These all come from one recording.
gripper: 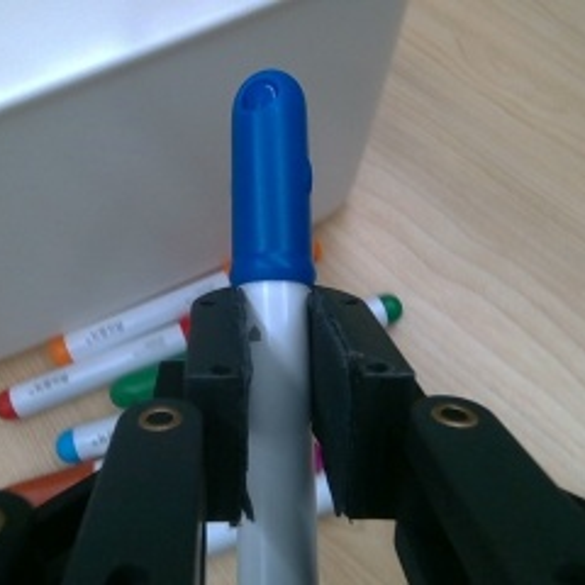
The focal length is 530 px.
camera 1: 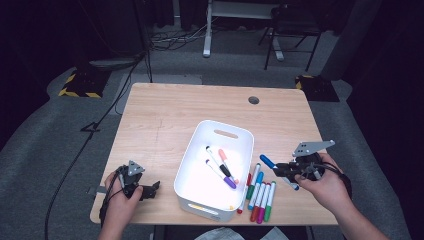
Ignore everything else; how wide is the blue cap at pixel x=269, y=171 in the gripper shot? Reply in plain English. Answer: Maybe 0.015 metres.
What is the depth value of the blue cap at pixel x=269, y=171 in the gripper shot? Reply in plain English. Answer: Close to 0.097 metres.
